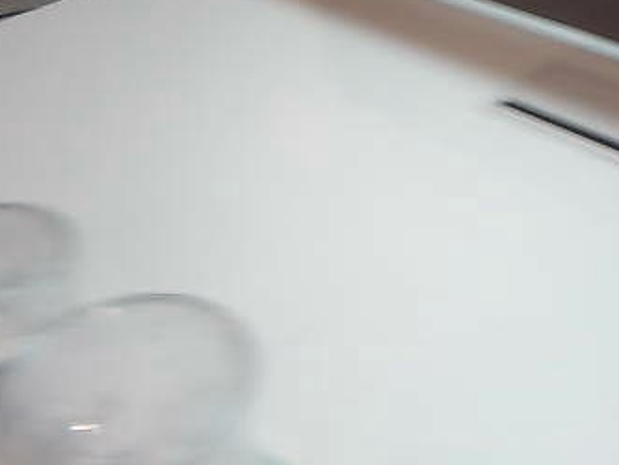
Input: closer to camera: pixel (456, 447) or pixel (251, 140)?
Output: pixel (456, 447)
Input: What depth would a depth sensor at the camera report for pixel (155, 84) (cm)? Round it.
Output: 81 cm
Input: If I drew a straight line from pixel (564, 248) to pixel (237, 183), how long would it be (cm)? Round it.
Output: 26 cm
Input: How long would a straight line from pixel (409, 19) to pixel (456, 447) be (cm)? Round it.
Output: 54 cm
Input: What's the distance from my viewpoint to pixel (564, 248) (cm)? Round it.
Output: 57 cm
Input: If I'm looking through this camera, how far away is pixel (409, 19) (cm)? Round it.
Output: 88 cm
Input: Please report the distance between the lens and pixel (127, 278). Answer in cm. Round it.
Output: 60 cm
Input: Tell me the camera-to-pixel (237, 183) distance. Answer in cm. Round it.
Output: 68 cm
